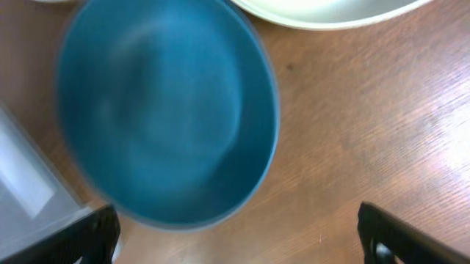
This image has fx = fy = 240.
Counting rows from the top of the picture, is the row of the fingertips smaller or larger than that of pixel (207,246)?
Smaller
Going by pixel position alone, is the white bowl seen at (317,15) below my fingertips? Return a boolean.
False
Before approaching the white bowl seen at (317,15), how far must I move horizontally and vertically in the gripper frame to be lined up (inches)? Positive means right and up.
[2.5, 3.0]
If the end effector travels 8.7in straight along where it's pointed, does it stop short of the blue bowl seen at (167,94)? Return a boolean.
False
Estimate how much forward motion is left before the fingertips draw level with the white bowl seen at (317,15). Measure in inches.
5.1
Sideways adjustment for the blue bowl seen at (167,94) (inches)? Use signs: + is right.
-2.5
